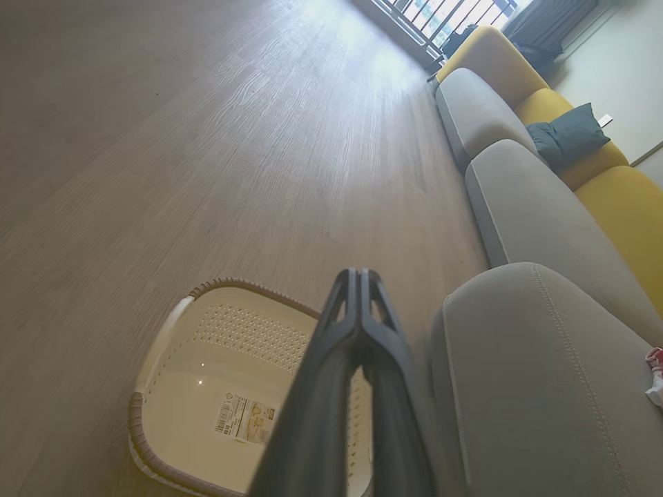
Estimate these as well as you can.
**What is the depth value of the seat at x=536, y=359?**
~20.4 in.

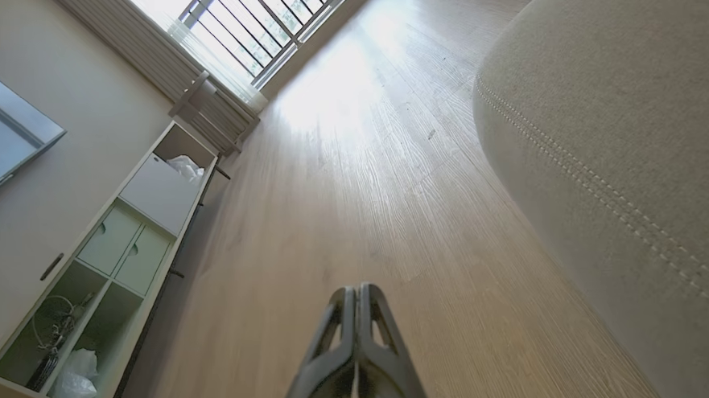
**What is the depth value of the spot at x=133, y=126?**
~102.1 in.

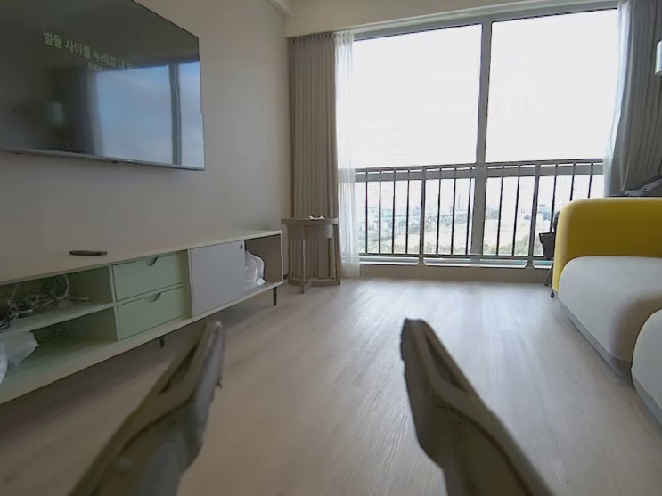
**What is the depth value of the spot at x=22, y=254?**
~57.8 in.

